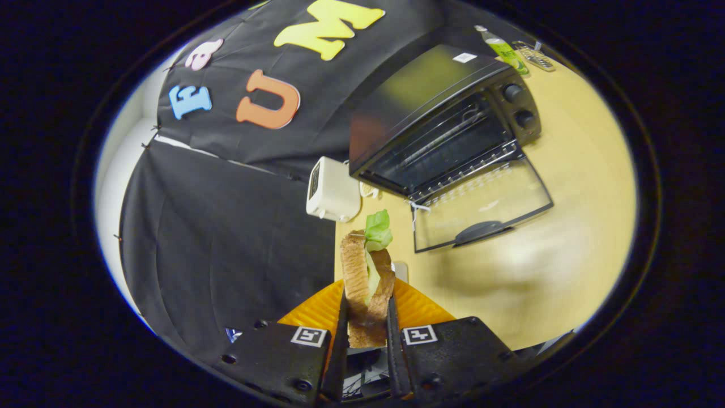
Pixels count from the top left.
Prompt: Tell me how far it is between the spot at pixel column 371, row 311 and the orange ribbed plate seen at column 418, row 308.
(A) 3.0 cm
(B) 6.9 cm
(C) 4.5 cm
(D) 10.6 cm
Response: (A)

Prompt: Which is farther out, the orange ribbed plate seen at column 418, row 308 or the spot at pixel column 346, row 204?
(A) the orange ribbed plate seen at column 418, row 308
(B) the spot at pixel column 346, row 204
Response: (B)

Prompt: For the spot at pixel column 339, row 75 and the spot at pixel column 227, row 230, which is farther from the camera?
(A) the spot at pixel column 339, row 75
(B) the spot at pixel column 227, row 230
Response: (B)

Prompt: Is the camera more than 15 cm away from the spot at pixel column 458, row 311?
(A) Yes
(B) No
Response: (A)

